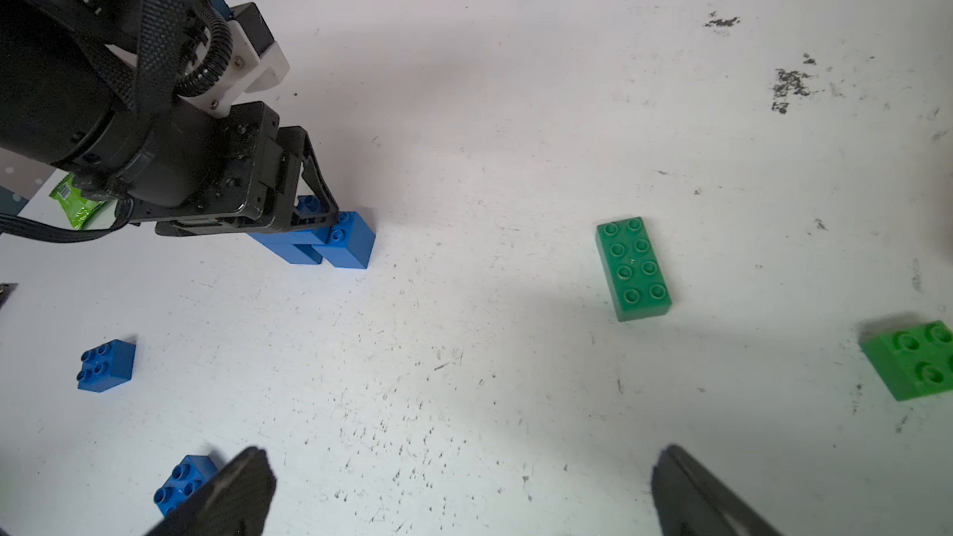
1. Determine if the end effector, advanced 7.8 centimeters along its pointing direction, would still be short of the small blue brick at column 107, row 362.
yes
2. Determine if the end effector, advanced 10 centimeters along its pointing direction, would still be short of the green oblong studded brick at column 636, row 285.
yes
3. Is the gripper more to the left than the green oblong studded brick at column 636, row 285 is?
yes
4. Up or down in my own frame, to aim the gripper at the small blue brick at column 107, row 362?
To aim directly at the small blue brick at column 107, row 362, the end effector must shift, in its own frame, down.
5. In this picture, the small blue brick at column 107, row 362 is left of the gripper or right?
Left, no doubt.
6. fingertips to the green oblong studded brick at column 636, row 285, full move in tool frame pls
Shift 11.4 centimeters right, 5.1 centimeters down and 15.9 centimeters forward.
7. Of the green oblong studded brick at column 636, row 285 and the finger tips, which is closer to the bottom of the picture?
The finger tips are closer to the bottom edge than the green oblong studded brick at column 636, row 285.
